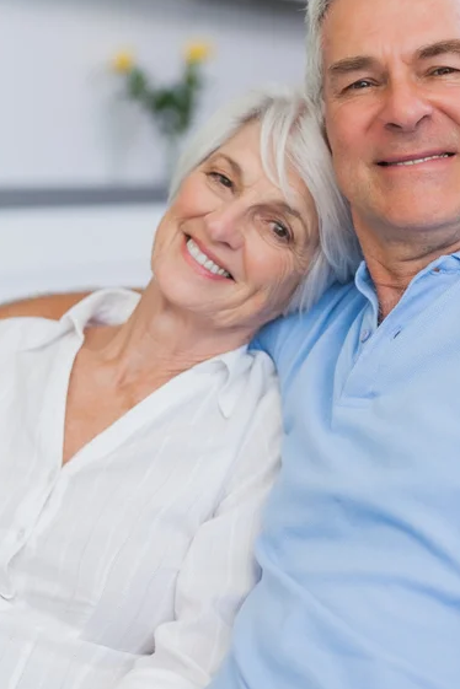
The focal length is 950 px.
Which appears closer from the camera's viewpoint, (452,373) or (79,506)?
(452,373)

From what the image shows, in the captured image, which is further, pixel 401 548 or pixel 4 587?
pixel 4 587

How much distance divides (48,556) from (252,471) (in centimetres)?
34

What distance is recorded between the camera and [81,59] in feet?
12.4

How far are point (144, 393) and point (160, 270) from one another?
21 cm

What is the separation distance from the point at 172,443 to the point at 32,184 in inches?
97.5

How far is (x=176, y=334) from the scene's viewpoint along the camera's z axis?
1.64 metres

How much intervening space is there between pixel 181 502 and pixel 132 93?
2.71 m

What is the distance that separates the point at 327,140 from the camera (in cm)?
160

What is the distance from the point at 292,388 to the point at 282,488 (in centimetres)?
18

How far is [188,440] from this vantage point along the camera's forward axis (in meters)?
1.52

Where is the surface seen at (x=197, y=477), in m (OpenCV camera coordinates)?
(-0.05, 0.21, 1.49)

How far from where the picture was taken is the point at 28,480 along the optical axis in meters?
1.53

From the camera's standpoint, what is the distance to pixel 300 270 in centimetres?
162

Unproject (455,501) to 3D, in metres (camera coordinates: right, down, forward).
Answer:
(0.28, 0.20, 1.19)

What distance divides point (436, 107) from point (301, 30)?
10.5 feet

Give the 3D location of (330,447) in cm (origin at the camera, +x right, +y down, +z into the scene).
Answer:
(14, 14, 133)

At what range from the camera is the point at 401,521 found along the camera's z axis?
1196mm

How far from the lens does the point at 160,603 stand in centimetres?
146

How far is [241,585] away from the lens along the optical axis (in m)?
1.41

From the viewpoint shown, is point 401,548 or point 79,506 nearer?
point 401,548
